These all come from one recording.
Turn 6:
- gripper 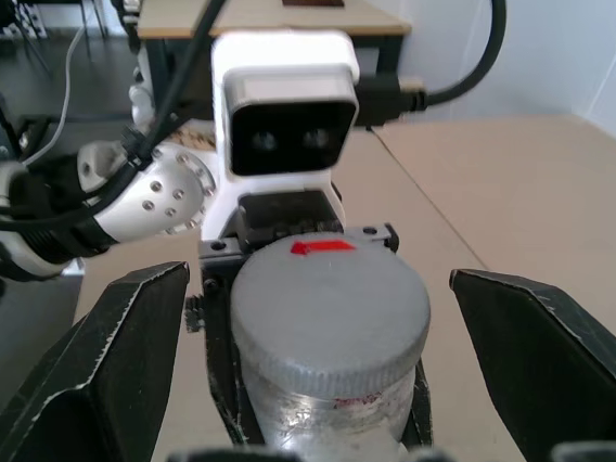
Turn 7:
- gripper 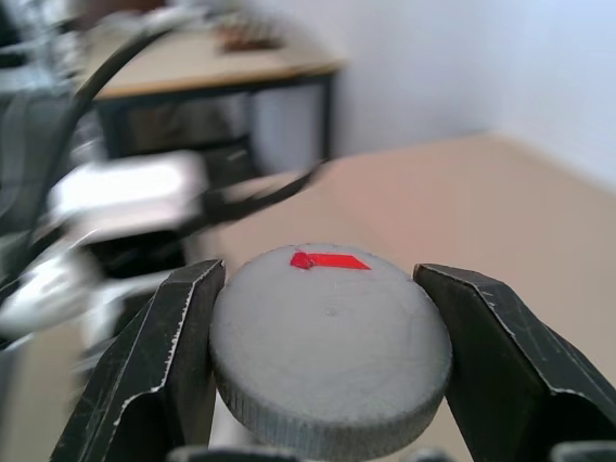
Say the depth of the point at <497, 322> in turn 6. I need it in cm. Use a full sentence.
From the lens, the point at <497, 322> in turn 6 is about 8.6 centimetres away.
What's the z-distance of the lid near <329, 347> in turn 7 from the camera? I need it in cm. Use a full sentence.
The distance from the camera to the lid near <329, 347> in turn 7 is 8.0 centimetres.
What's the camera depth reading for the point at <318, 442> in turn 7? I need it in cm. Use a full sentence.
The distance from the camera to the point at <318, 442> in turn 7 is 6.8 centimetres.
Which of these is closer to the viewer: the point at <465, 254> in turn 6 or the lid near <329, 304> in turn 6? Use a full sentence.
The point at <465, 254> in turn 6 and the lid near <329, 304> in turn 6 differ in depth, and the closer of them is the lid near <329, 304> in turn 6.
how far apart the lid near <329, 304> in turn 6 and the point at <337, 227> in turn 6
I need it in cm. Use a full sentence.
Taking depth into account, the lid near <329, 304> in turn 6 and the point at <337, 227> in turn 6 are 5.6 centimetres apart.
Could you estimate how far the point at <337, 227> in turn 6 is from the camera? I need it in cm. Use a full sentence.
The z-distance from the camera to the point at <337, 227> in turn 6 is 14.8 centimetres.
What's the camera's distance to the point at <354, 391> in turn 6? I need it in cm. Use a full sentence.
The distance between the lens and the point at <354, 391> in turn 6 is 8.5 centimetres.
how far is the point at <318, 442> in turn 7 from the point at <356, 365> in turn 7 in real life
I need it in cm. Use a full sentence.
The distance of the point at <356, 365> in turn 7 from the point at <318, 442> in turn 7 is about 1.5 centimetres.
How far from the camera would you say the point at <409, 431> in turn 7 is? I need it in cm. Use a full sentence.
The z-distance from the camera to the point at <409, 431> in turn 7 is 7.1 centimetres.
